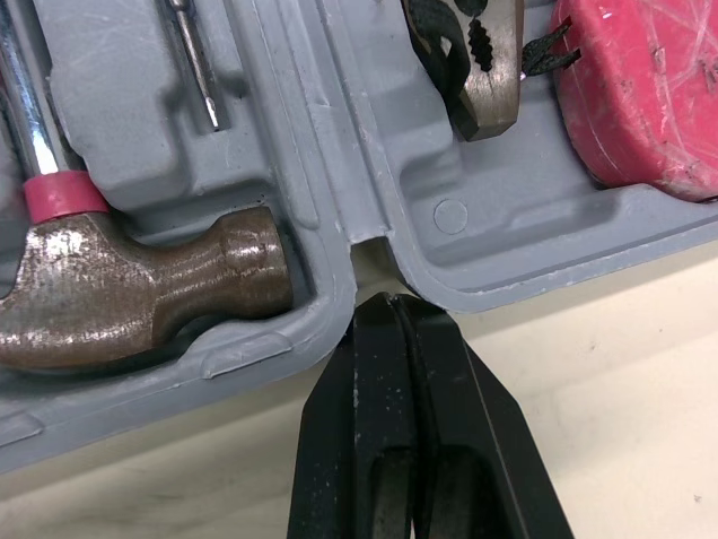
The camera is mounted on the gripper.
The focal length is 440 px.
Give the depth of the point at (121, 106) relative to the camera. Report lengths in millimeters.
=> 82 millimetres.
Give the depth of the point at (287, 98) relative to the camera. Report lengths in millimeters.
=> 82 millimetres.
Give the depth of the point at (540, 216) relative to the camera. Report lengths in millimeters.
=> 102 millimetres.
